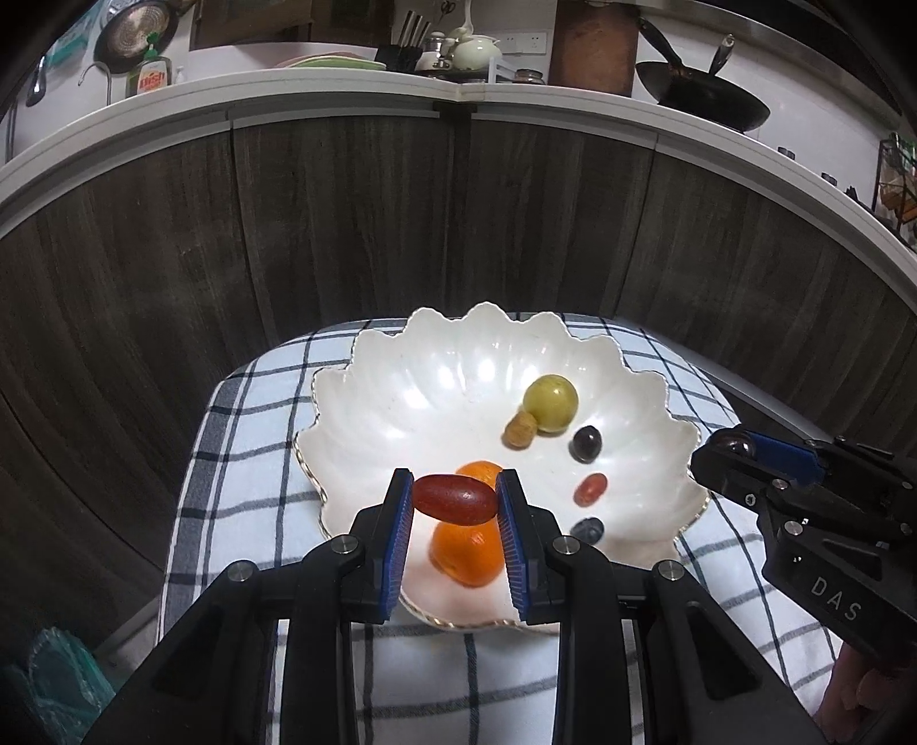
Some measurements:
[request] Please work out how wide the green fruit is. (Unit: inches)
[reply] 1.6
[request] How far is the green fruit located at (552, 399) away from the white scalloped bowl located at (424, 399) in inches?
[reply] 4.3
